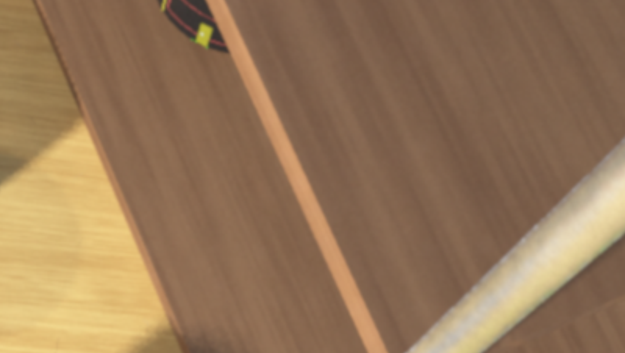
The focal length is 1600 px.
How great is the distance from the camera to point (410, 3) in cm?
53.4

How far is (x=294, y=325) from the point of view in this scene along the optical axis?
0.765 metres

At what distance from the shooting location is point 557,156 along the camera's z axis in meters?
0.525

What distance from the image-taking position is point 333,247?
504 mm

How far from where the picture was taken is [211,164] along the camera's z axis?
0.785m

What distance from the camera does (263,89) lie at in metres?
0.515

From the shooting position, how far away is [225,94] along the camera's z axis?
2.622 ft
